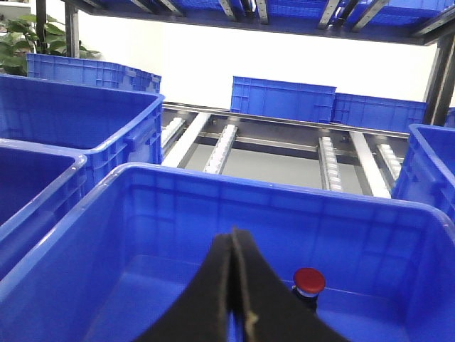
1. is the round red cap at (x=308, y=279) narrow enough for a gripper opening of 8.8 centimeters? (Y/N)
Y.
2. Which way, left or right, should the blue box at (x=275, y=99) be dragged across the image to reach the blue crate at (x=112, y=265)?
Left.
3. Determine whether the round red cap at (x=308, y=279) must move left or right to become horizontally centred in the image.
Left.
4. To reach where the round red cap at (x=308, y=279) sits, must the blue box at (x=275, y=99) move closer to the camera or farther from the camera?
Closer.
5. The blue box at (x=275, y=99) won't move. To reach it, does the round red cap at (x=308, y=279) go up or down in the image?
Up.
